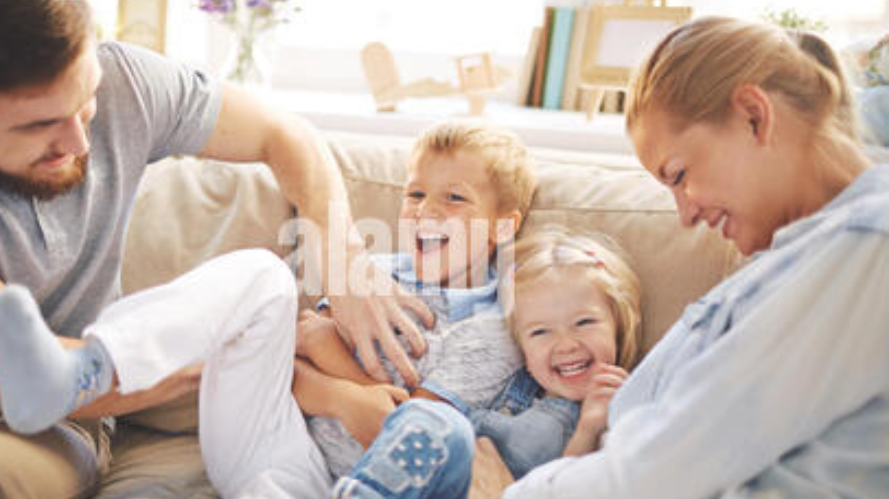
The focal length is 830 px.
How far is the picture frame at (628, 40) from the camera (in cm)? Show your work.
Edges: (587, 17), (691, 17)
Real span ≈ 29.0 cm
Span in the image = 691 − 587 = 104 px
Distance = focal length × real span / span in the image = 830 × 29.0 / 104 = 231.4 cm
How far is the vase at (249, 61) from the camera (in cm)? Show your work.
Edges: (263, 35), (263, 88)
Real span ≈ 16.6 cm
Span in the image = 88 − 35 = 53 px
Distance = focal length × real span / span in the image = 830 × 16.6 / 53 = 260.0 cm
